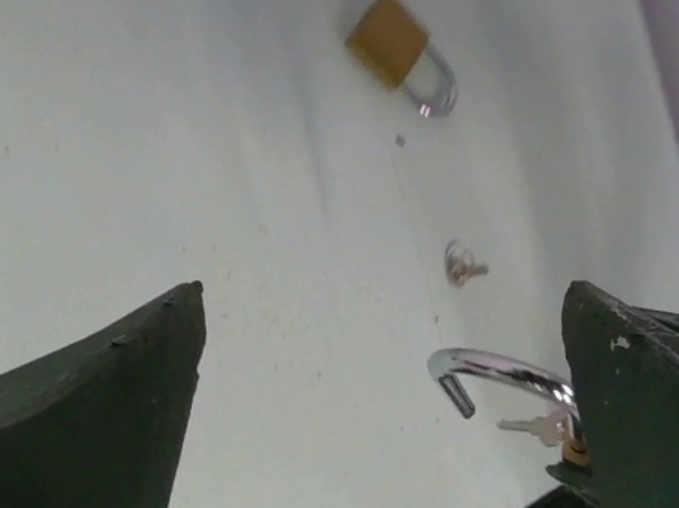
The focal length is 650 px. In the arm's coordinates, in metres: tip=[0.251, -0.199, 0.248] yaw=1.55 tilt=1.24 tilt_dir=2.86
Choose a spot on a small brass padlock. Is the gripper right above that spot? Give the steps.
Small brass padlock: at (387, 42)
Spot straight below the gripper: (107, 360)
Gap right in the image: about 0.164 m
Gap up in the image: about 0.233 m
Image right, in the arm's axes = (cos(yaw), sin(yaw)) = (cos(1.55), sin(1.55)) = (0.021, 1.000)
Image up, in the arm's axes = (-sin(yaw), cos(yaw)) = (-1.000, 0.021)
Move = gap right * image right + gap up * image up = 0.164 * (0.021, 1.000) + 0.233 * (-1.000, 0.021) = (-0.230, 0.169) m
New position = tip + move = (0.251, -0.199) + (-0.230, 0.169) = (0.021, -0.030) m
Length of the move = sqrt((-0.230)^2 + 0.169^2) = 0.285 m
Lined up (within 0.02 m)? 0.285 >= 0.02, so no
